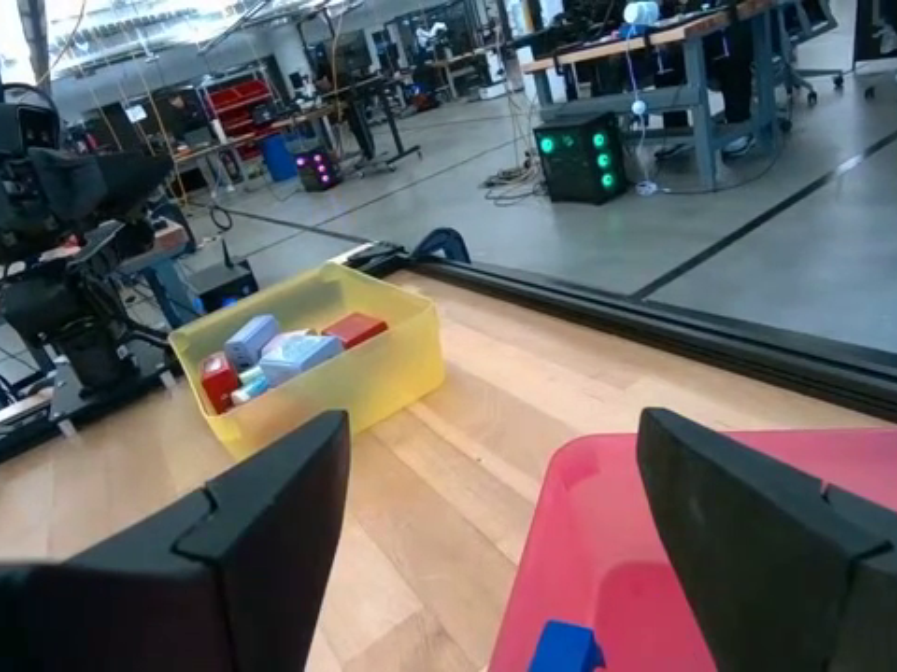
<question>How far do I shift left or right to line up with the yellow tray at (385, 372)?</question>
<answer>left 2.1 in</answer>
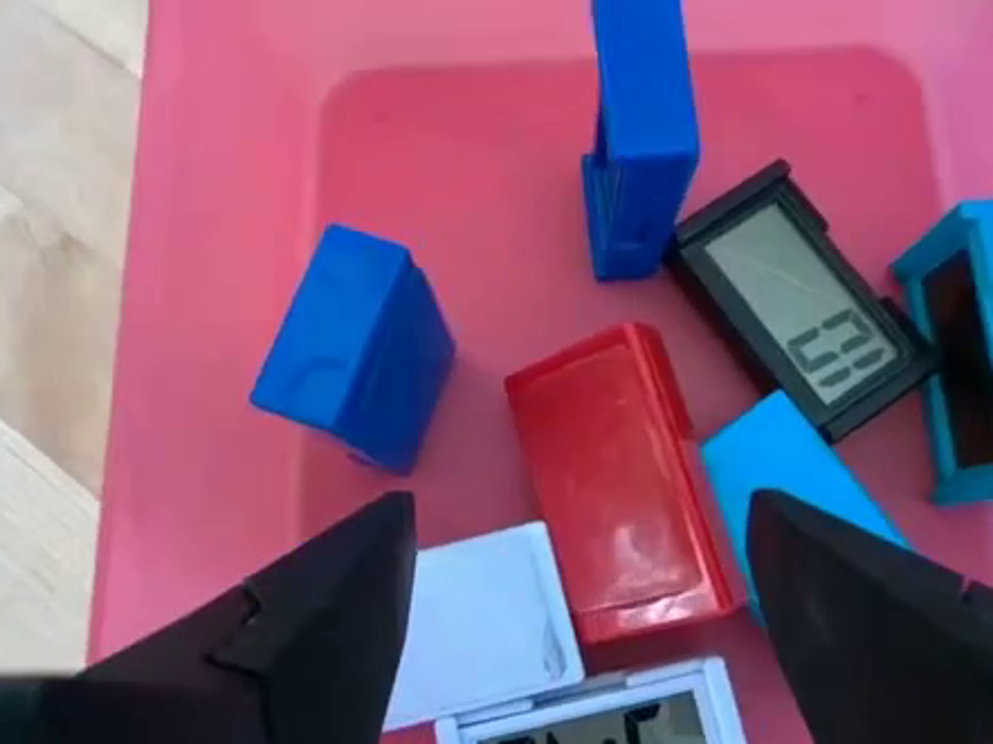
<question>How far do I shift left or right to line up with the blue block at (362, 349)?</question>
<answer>left 1.5 in</answer>
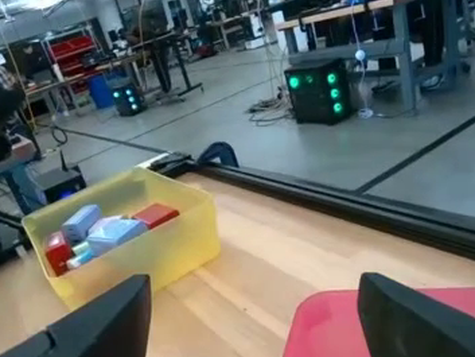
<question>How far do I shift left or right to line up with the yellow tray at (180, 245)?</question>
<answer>left 2.0 in</answer>
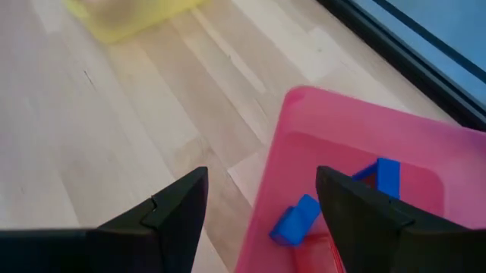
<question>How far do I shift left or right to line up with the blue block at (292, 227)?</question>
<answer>right 0.9 in</answer>
